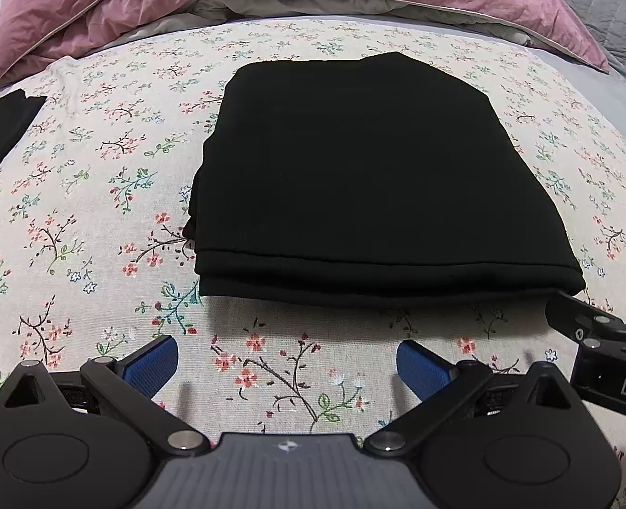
extra depth of point 530,45 over point 107,69: 24 centimeters.
estimated depth of point 307,77: 28 centimeters.
point 166,287 z-depth: 18 centimeters.
front-most of point 240,37, point 383,240: Point 383,240.
depth reading for point 36,39: 45 centimeters.
measured distance point 36,39 to point 307,77: 70 centimeters.
direct distance point 240,37–point 383,240: 47 centimeters.
